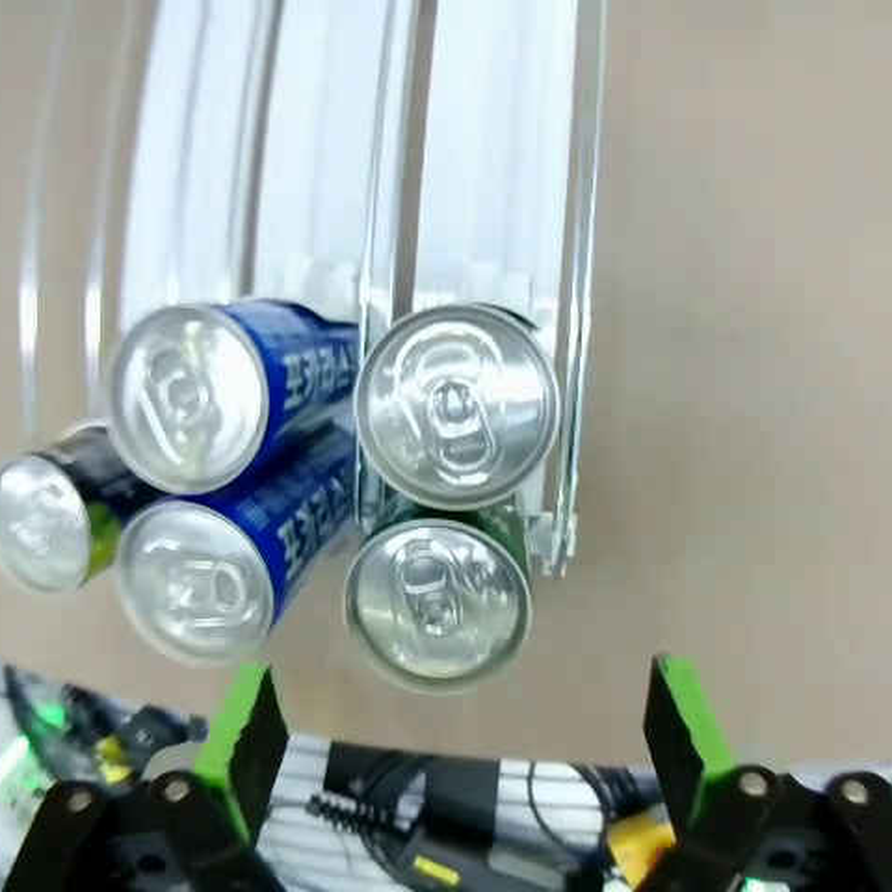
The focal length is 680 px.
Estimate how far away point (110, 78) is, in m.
0.28
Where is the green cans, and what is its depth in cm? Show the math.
Pixel: (437, 603)
Endpoints: (366, 644), (513, 556)
Size in the image = sqrt((513 - 366)^2 + (644 - 556)^2) = 171 px
Physical size ≈ 4.7 cm
Depth = focal length * physical size / size in the image = 680 * 4.7 / 171 = 18.7 cm
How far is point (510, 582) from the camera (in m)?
0.18
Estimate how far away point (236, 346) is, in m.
0.17
